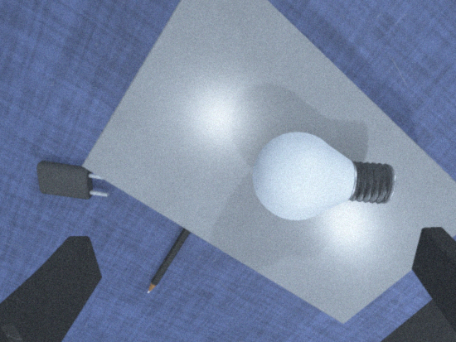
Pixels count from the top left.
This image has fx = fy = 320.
tool tip to the box @ (219, 131) along axis (cm) ... 12.4
end effector lateral offset to the pencil @ (169, 258) (cm) ... left by 9.9
fingertip distance (the charger @ (66, 180)) (cm) ... 28.4
finger-to-bulb @ (315, 177) gap (cm) ... 8.1
left or right from the jaws to the box @ (219, 131) ... left
the surface at (348, 169) axial distance ahead of gripper (cm) ... 8.8
the surface at (205, 119) lateral displacement relative to the gripper (cm) ... left by 3.2
fingertip-to-surface at (274, 173) distance (cm) ... 7.9
